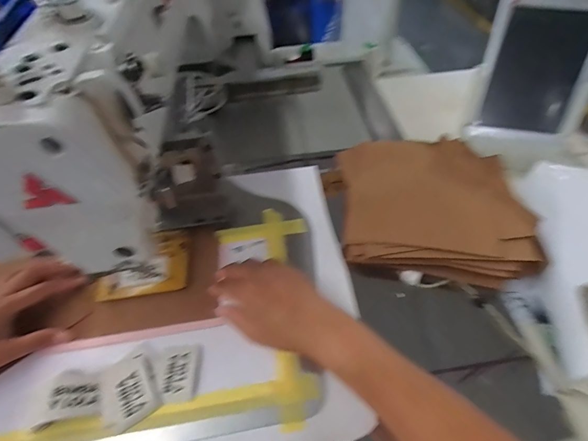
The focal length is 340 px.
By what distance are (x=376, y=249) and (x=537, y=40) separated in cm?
41.7

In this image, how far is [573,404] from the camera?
34.0 centimetres

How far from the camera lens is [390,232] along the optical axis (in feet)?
1.456

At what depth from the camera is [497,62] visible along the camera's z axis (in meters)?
0.500

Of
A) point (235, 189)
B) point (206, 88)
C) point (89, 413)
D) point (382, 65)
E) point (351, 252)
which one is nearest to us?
point (89, 413)

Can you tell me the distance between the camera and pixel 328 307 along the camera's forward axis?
30.5cm

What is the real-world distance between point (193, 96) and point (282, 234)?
0.899 feet

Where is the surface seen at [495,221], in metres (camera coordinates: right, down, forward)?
(0.279, 0.001, 0.453)

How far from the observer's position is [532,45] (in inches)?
19.75

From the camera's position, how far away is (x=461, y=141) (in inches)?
21.54

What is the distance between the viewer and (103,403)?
13.77 inches

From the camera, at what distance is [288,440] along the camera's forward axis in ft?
1.062

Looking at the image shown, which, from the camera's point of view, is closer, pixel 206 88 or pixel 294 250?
pixel 294 250

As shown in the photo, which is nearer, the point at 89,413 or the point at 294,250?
the point at 89,413

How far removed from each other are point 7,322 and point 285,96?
526 mm

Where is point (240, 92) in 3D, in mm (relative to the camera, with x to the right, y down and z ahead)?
(-93, -224, 600)

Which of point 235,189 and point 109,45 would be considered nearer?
point 109,45

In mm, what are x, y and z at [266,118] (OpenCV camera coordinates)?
(-49, -191, 635)

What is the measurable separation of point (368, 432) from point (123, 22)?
0.483 m

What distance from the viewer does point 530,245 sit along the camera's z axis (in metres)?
0.403

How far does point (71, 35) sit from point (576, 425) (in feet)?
1.960

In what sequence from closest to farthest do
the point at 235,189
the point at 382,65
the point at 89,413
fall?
the point at 89,413 → the point at 235,189 → the point at 382,65

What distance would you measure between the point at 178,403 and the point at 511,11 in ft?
2.113
